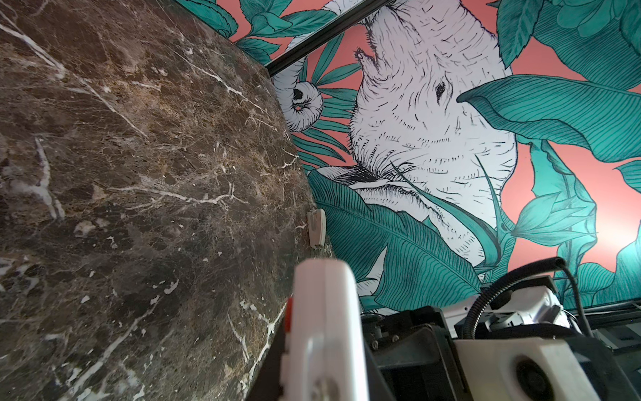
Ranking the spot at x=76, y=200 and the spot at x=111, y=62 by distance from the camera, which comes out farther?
spot at x=111, y=62
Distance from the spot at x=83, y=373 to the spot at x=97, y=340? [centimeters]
2.2
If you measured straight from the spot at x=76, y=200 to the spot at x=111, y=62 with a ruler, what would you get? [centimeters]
18.1
